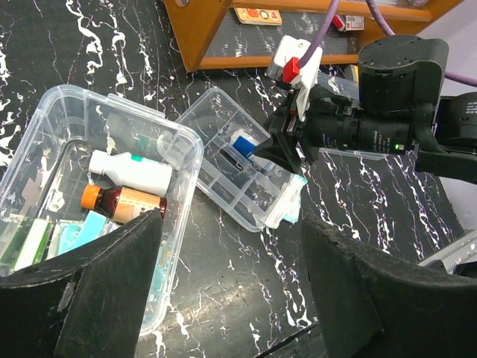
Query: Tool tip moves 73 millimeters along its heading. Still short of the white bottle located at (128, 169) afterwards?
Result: Yes.
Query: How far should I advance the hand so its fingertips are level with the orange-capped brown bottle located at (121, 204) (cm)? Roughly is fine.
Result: 12 centimeters.
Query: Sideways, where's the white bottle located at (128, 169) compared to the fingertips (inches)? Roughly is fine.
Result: 5 inches left.
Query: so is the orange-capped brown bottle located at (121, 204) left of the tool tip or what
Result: Yes.
